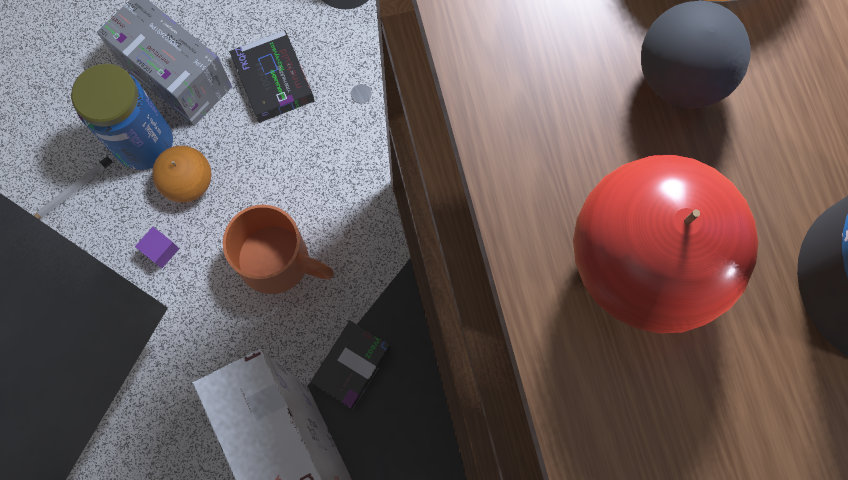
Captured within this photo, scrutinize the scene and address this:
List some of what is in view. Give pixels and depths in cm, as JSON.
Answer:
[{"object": "cube", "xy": [157, 247], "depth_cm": 93.4}, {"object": "box", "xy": [166, 59], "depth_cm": 93.5}]

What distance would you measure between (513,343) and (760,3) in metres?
0.192

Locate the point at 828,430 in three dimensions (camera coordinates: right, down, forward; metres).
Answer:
(0.160, 0.075, 0.350)

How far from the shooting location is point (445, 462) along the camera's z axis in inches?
35.72

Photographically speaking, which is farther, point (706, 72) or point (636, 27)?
point (636, 27)

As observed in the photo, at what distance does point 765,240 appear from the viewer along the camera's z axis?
370 millimetres

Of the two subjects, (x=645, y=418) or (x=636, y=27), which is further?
(x=636, y=27)

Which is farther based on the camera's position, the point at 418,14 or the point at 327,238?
the point at 327,238

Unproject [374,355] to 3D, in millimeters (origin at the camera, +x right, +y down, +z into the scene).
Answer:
(-51, 118, 908)

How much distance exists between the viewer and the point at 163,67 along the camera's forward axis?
93.2 centimetres

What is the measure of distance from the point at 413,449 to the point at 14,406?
0.397m

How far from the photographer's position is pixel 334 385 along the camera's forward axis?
900 millimetres

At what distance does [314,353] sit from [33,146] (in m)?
0.395

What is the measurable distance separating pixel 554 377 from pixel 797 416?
0.318 ft

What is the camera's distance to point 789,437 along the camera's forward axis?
350mm

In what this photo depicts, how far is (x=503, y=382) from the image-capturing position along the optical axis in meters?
0.541

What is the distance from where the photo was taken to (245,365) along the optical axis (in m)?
0.634

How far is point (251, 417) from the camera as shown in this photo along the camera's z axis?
62.5cm
